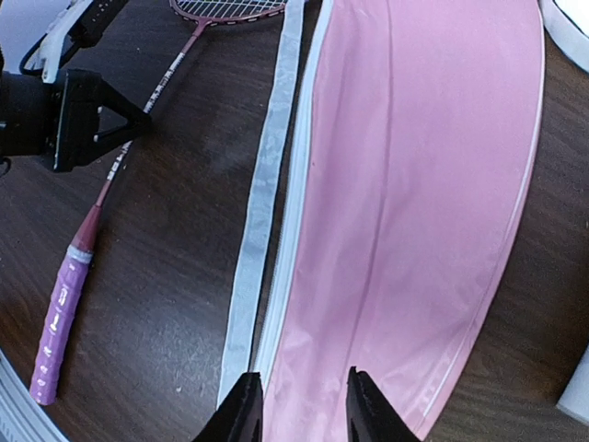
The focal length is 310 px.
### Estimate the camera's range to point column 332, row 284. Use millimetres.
197 mm

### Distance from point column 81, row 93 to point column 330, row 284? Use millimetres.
202 mm

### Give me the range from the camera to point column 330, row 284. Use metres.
0.197 m

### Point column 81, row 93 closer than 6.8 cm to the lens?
nope

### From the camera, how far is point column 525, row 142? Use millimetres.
194 mm

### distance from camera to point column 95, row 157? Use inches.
7.6 in

